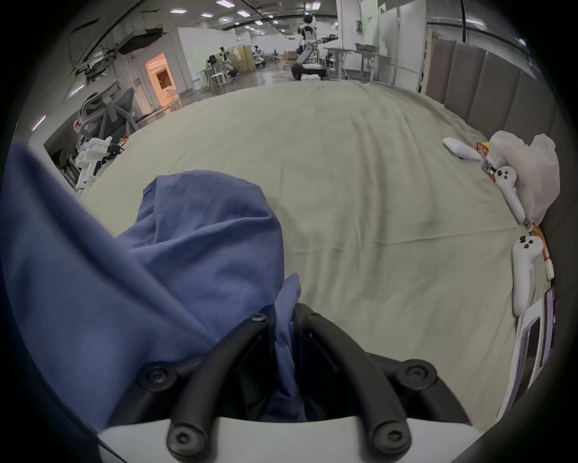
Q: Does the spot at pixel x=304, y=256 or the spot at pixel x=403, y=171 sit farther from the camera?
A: The spot at pixel x=403, y=171
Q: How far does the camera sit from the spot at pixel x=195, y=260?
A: 0.124 meters
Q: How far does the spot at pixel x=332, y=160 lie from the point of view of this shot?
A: 0.199 meters
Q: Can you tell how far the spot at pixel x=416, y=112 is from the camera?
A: 0.291 meters
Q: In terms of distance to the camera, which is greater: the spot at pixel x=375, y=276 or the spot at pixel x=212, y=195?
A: The spot at pixel x=212, y=195
